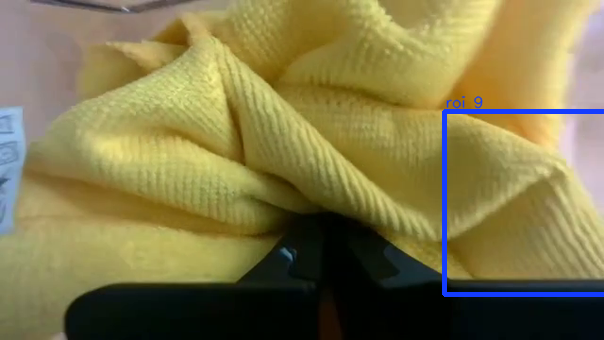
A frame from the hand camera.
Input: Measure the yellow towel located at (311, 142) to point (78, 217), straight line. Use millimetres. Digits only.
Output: 66
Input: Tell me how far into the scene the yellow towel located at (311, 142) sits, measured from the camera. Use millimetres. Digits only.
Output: 76
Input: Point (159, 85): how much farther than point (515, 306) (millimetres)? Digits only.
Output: 38
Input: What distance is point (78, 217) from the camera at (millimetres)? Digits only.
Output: 82
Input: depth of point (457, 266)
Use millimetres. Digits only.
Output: 88
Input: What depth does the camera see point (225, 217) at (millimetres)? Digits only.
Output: 82
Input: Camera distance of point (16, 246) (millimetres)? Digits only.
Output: 76
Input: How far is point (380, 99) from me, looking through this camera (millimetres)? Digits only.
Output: 77
